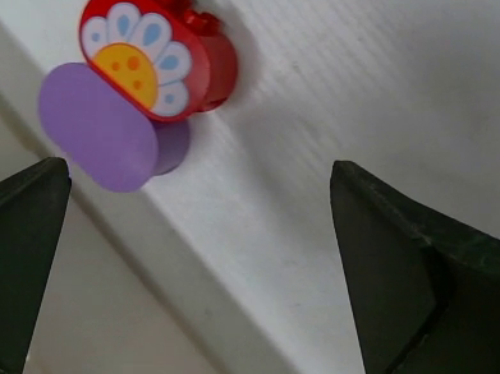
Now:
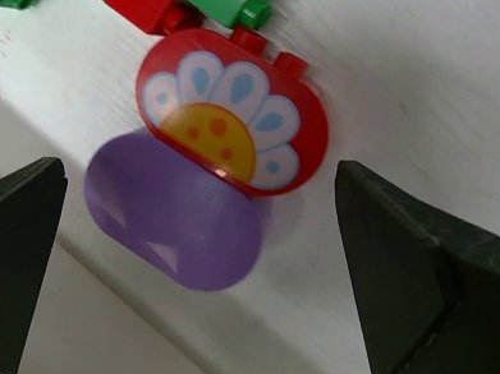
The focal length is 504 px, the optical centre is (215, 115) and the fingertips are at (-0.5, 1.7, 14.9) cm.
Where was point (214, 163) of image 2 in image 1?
[128, 92]
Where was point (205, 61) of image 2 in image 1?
[128, 11]
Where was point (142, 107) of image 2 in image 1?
[81, 43]
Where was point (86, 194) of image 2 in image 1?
[39, 107]
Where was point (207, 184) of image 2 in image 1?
[123, 107]
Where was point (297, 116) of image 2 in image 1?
[190, 60]
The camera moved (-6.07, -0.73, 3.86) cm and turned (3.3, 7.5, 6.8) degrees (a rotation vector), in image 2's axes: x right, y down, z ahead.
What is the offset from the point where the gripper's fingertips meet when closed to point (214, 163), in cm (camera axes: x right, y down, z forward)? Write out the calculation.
In image 1: (128, 92)
Lens distortion: small
With the camera's turn undone = (128, 92) rotated by (-3.3, -7.5, -6.8) degrees = (58, 136)
Parallax in x = 58 − 214 = -156 px
Pixels from centre = 58 − 215 = -157 px
Depth = (focal length × move right − pixels from centre × move ahead) ÷ parallax = (504 × (-6.07) − (-157) × 3.86) ÷ (-156) = (-3059.28 − (-606.02)) ÷ (-156) = -2453.26 ÷ (-156) = 15.7 cm
Right of the camera = (x − centre x) × depth ÷ focal length = (214 − 215) × 15.7 ÷ 504 = 0.0 cm
Down from the camera = (y − centre y) × depth ÷ focal length = (163 − 115) × 15.7 ÷ 504 = 1.5 cm
From the fingertips = (right, down, depth) − fingertips = (0.0, 1.5, 15.7) − (-0.5, 1.7, 14.9) = (0.5, -0.2, 0.8) cm
Would closing now pinch that exact spot? maybe
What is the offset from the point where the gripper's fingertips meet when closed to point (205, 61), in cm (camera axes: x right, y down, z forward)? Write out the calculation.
In image 1: (128, 11)
Lens distortion: small
With the camera's turn undone = (128, 11) rotated by (-3.3, -7.5, -6.8) degrees = (49, 53)
Parallax in x = 49 − 205 = -156 px
Pixels from centre = 49 − 215 = -166 px
Depth = (focal length × move right − pixels from centre × move ahead) ÷ parallax = (504 × (-6.07) − (-166) × 3.86) ÷ (-156) = (-3059.28 − (-640.76)) ÷ (-156) = -2418.52 ÷ (-156) = 15.5 cm
Right of the camera = (x − centre x) × depth ÷ focal length = (205 − 215) × 15.5 ÷ 504 = -0.3 cm
Down from the camera = (y − centre y) × depth ÷ focal length = (61 − 115) × 15.5 ÷ 504 = -1.7 cm
From the fingertips = (right, down, depth) − fingertips = (-0.3, -1.7, 15.5) − (-0.5, 1.7, 14.9) = (0.2, -3.4, 0.6) cm
Would closing now pinch that exact spot? no
